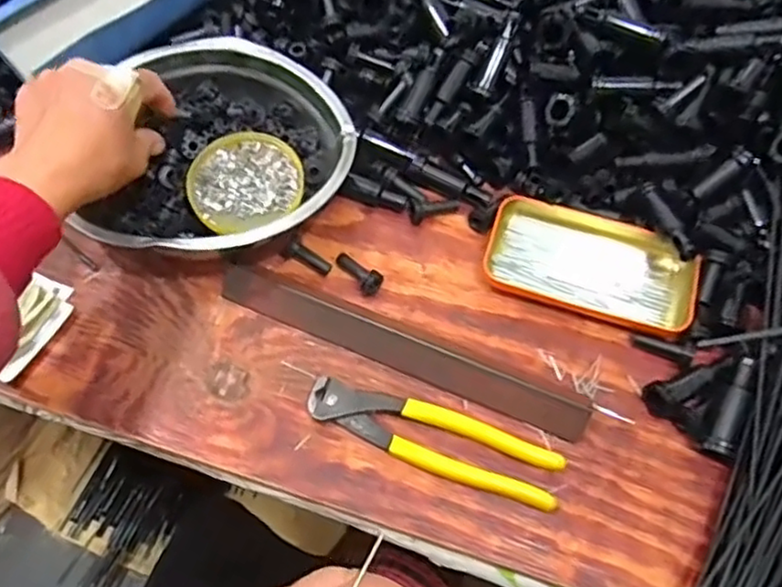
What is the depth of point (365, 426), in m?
0.426
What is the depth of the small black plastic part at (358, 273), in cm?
49.1
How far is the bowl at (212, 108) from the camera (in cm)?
50.2
